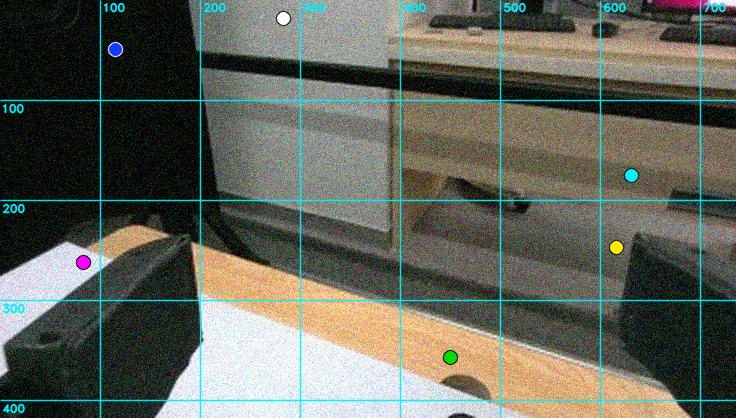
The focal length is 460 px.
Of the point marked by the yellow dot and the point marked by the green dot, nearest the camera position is the point marked by the green dot.
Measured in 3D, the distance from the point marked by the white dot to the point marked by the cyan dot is 1.13 m.
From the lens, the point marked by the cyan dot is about 1.25 m away.
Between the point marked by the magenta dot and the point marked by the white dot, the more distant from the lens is the point marked by the white dot.
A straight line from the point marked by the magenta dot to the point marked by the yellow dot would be 1.73 m long.
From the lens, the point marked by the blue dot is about 1.42 m away.
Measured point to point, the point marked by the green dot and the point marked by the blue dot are 1.43 m apart.
